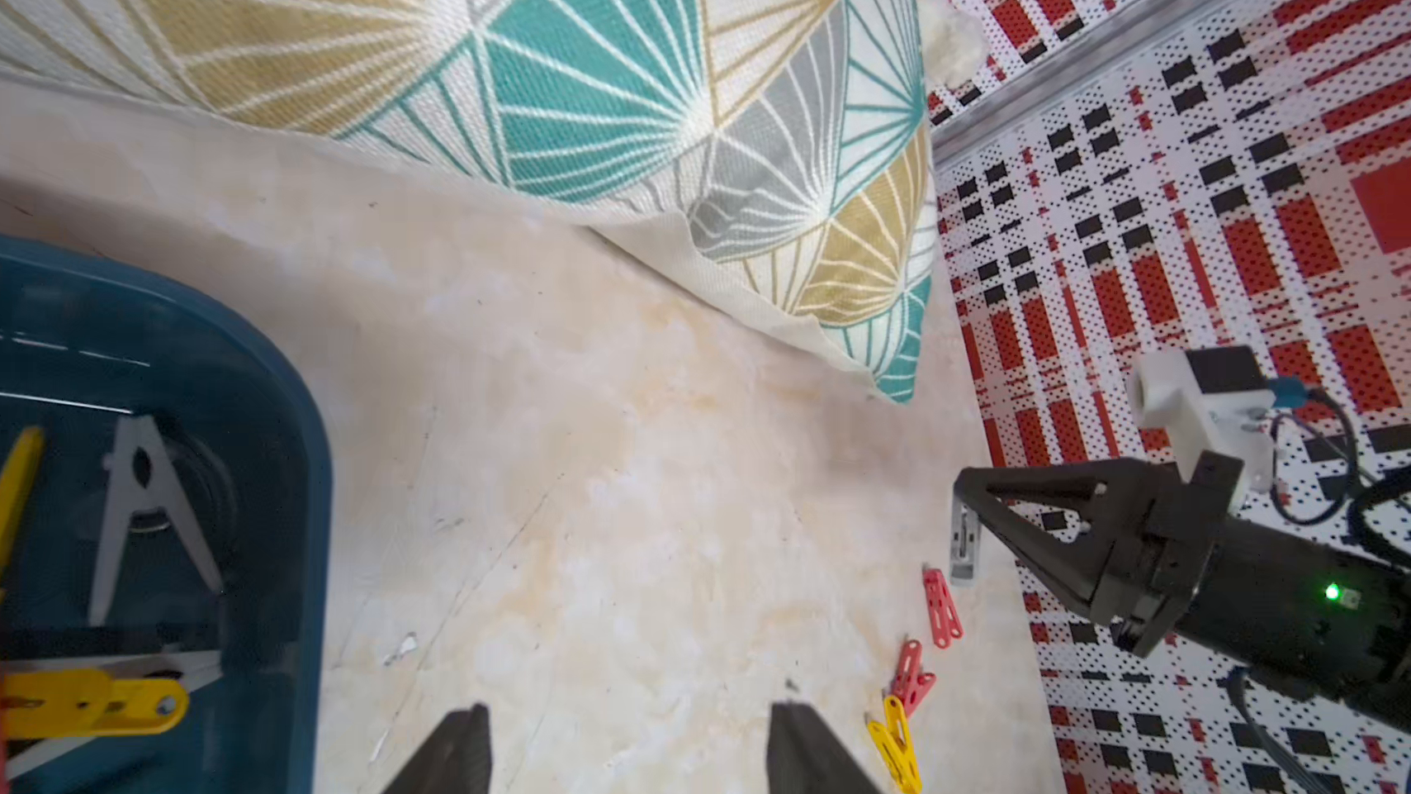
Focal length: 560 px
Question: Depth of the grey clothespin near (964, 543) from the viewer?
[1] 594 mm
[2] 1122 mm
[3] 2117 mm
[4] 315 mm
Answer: 4

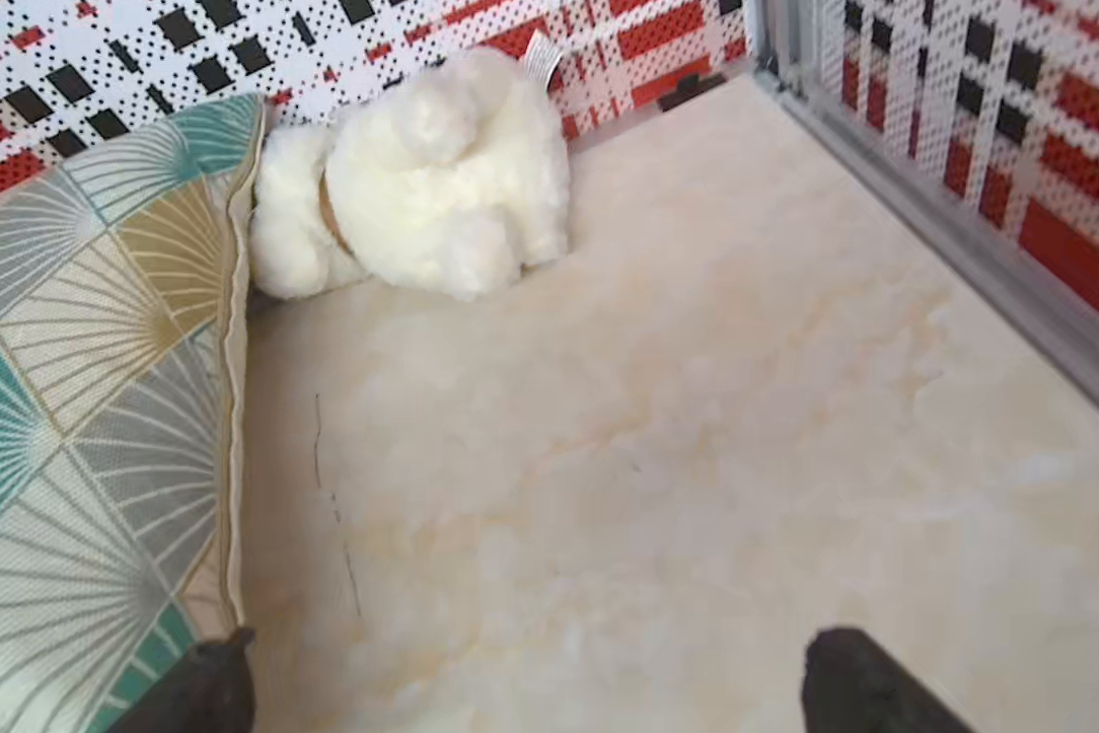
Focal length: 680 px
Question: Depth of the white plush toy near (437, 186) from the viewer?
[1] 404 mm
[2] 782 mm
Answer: 1

